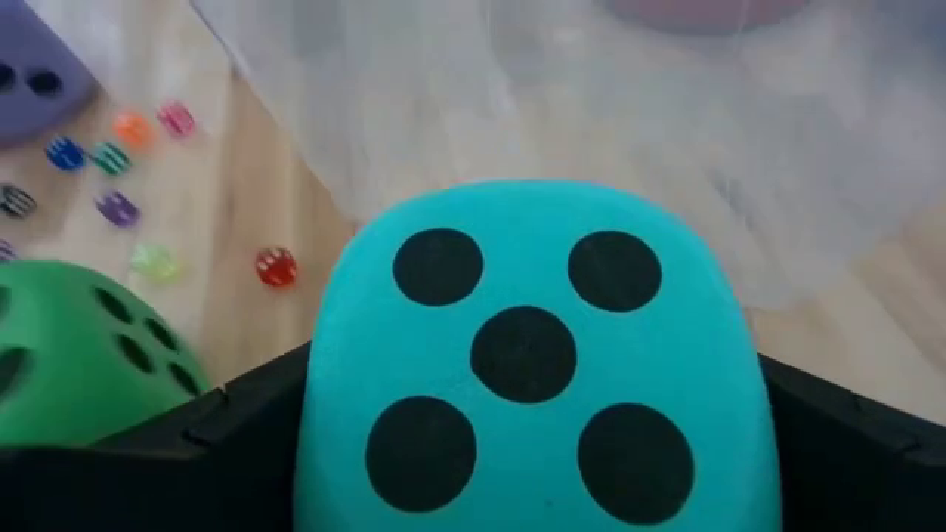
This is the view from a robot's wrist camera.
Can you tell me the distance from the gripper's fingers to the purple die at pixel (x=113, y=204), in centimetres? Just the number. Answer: 25.4
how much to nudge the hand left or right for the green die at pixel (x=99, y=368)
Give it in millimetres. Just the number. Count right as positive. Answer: -119
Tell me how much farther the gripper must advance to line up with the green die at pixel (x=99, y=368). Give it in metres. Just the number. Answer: 0.023
